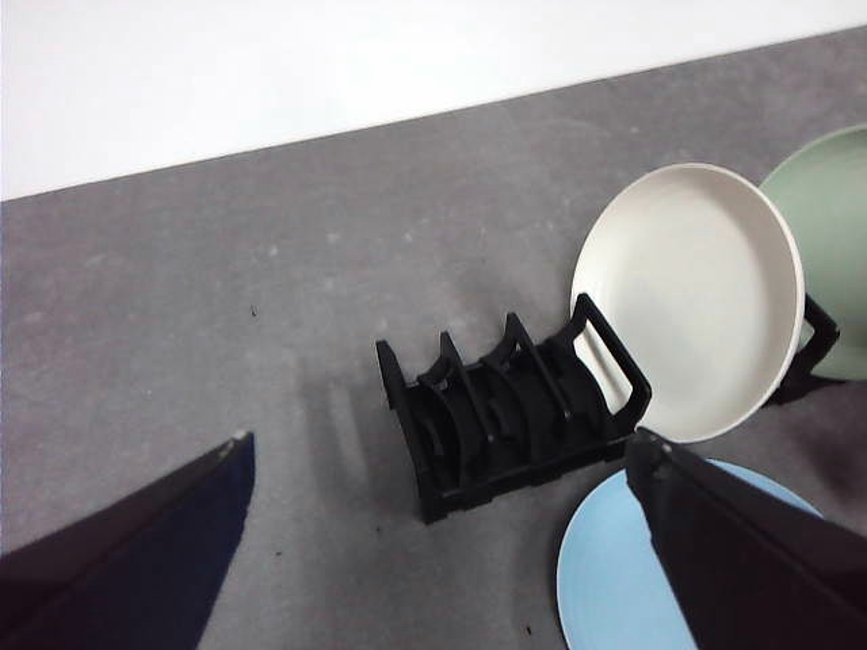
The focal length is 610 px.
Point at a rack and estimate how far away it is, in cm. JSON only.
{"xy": [507, 412], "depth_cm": 49.7}
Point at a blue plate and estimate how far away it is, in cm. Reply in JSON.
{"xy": [623, 574], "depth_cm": 42.5}
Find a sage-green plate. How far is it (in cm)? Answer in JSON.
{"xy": [833, 230], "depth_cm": 51.3}
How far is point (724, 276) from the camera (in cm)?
43.9
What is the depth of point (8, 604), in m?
0.067
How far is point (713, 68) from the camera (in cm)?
87.0
